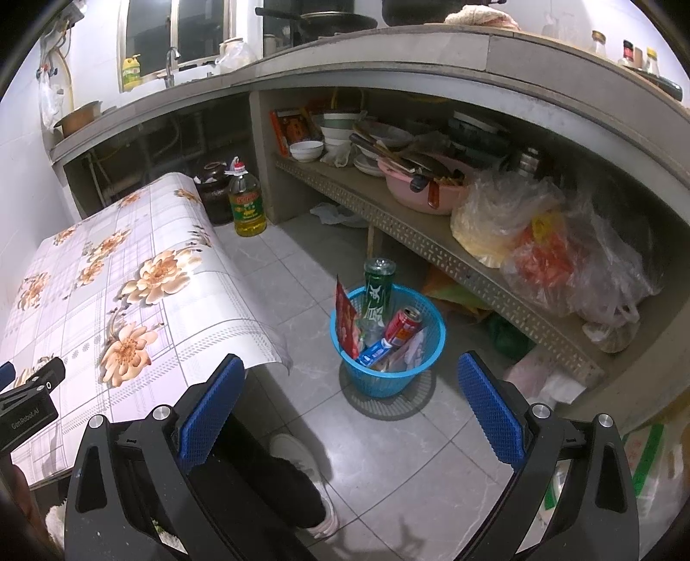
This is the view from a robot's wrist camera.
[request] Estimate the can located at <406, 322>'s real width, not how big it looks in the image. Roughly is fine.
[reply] Approximately 6 cm.
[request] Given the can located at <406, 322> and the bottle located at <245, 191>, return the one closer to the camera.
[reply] The nearer one is the can.
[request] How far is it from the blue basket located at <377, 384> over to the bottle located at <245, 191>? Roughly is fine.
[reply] roughly 95 cm
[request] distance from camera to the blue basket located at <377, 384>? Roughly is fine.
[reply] Close to 56 cm.
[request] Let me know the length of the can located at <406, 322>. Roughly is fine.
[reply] About 10 cm, I think.
